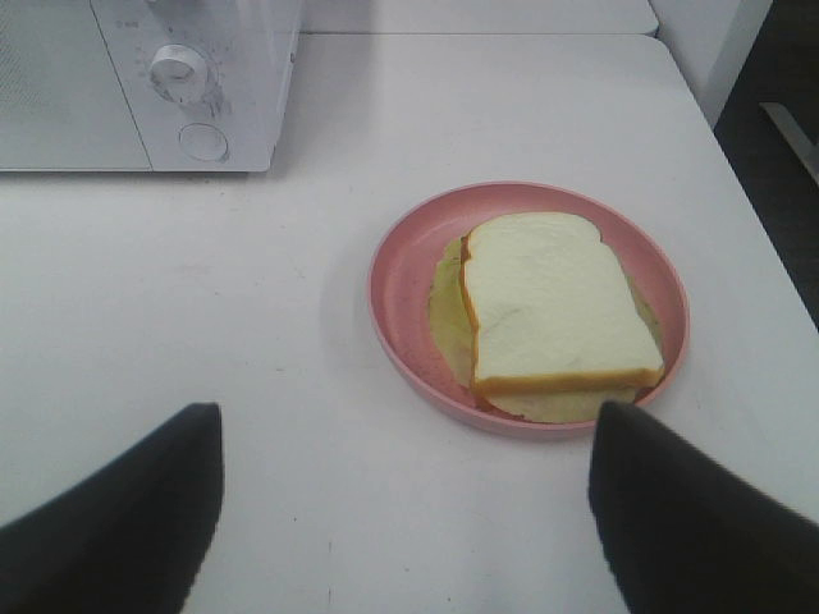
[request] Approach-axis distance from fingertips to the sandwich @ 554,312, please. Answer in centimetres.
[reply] Still 24.9 centimetres.
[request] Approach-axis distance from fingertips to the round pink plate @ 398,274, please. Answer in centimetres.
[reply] Still 32.4 centimetres.
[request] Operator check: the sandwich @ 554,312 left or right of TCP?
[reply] I'd say right.
